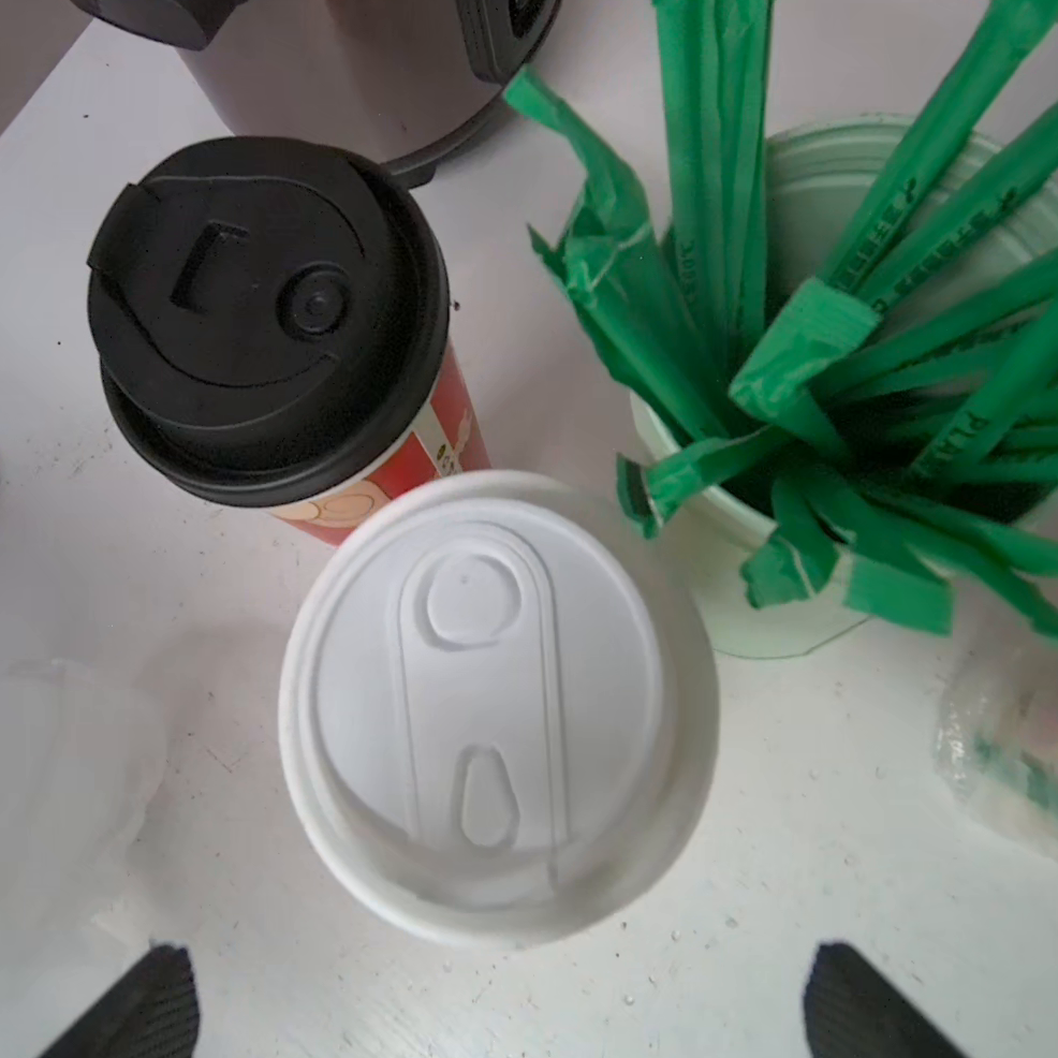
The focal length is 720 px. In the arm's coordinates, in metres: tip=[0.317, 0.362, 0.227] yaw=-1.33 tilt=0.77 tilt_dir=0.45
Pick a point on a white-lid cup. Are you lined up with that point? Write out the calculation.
White-lid cup: pixel (499, 702)
Spot straight below the gripper: (546, 935)
Error right in the image ~ -0.007 m
Error up in the image ~ 0.038 m
Image right, in the arm's axes = (cos(yaw), sin(yaw)) = (cos(-1.33), sin(-1.33)) = (0.238, -0.971)
Image up, in the arm's axes = (-sin(yaw), cos(yaw)) = (0.971, 0.238)
Move = error right * image right + error up * image up = -0.007 * (0.238, -0.971) + 0.038 * (0.971, 0.238) = (0.035, 0.016) m
Goal = tip + move = (0.317, 0.362) + (0.035, 0.016) = (0.352, 0.378) m
Length of the move = sqrt(0.035**2 + 0.016**2) = 0.038 m
Lined up (within 0.02 m)? 0.038 >= 0.02, so no
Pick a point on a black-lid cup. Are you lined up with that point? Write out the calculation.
Black-lid cup: pixel (268, 314)
Spot straight below the gripper: (546, 935)
Error right in the image ~ -0.059 m
Error up in the image ~ 0.117 m
Image right, in the arm's axes = (cos(yaw), sin(yaw)) = (cos(-1.33), sin(-1.33)) = (0.238, -0.971)
Image up, in the arm's axes = (-sin(yaw), cos(yaw)) = (0.971, 0.238)
Move = error right * image right + error up * image up = -0.059 * (0.238, -0.971) + 0.117 * (0.971, 0.238) = (0.100, 0.085) m
Goal = tip + move = (0.317, 0.362) + (0.100, 0.085) = (0.417, 0.447) m
Length of the move = sqrt(0.100**2 + 0.085**2) = 0.131 m
Lined up (within 0.02 m)? 0.131 >= 0.02, so no
